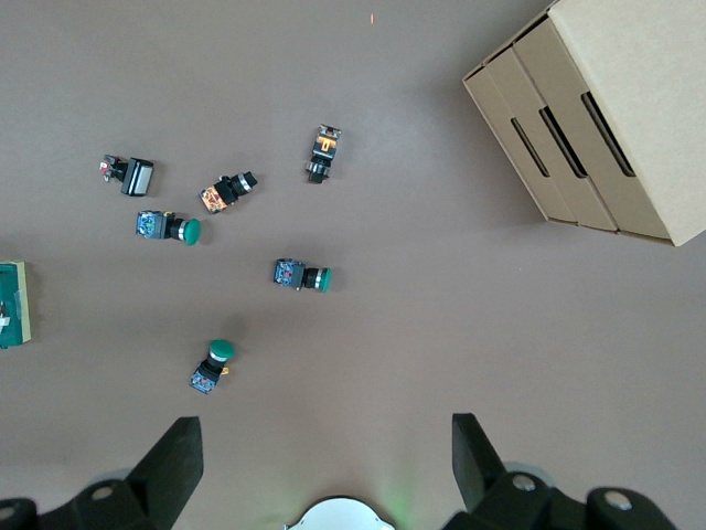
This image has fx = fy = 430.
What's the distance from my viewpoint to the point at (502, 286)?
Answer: 0.656 meters
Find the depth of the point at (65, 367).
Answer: 0.650 meters
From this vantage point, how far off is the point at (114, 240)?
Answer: 0.615 meters
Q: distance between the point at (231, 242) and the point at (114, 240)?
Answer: 0.169 meters
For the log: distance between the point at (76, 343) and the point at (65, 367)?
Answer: 0.043 meters
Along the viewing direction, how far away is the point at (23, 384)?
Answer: 0.653 meters
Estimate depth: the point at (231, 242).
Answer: 0.623 meters
